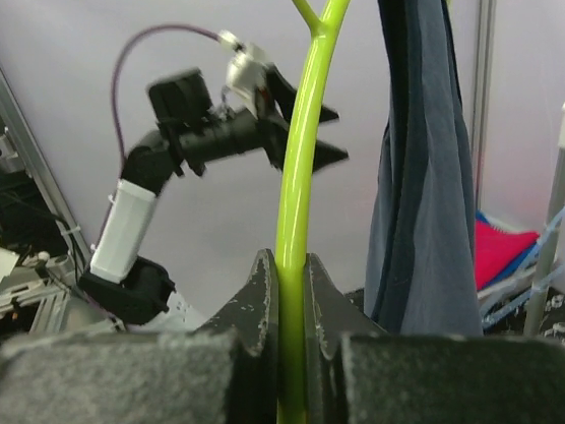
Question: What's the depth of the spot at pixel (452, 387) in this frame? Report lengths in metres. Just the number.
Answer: 0.031

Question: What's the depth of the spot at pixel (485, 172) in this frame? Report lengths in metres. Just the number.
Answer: 1.085

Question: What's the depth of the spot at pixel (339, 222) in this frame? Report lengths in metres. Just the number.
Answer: 1.063

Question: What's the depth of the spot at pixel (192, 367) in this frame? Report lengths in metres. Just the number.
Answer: 0.040

